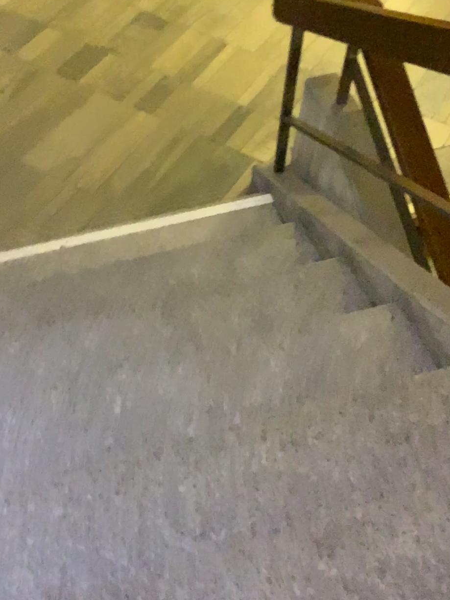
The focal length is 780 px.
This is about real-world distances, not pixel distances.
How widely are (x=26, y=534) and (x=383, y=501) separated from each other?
788 mm

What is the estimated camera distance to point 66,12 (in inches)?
167

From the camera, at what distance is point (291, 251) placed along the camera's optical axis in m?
2.83

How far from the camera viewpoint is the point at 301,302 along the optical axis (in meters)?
2.52

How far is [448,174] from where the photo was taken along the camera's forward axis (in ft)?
11.8

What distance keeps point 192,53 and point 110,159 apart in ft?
2.99

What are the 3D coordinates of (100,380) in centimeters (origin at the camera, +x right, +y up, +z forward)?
(-36, -23, 227)

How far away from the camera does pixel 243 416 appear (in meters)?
2.04

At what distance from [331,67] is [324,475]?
2.35m

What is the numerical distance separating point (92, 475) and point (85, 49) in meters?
2.82

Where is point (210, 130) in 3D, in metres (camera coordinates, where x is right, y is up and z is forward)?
(-0.07, 0.81, 3.70)

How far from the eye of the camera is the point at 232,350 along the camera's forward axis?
2.33 meters

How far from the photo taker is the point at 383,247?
258 cm

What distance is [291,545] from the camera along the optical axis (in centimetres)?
163

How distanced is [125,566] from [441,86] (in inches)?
116

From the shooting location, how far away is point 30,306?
8.76 ft

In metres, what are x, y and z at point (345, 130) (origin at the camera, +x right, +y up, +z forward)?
(0.48, 0.68, 3.09)
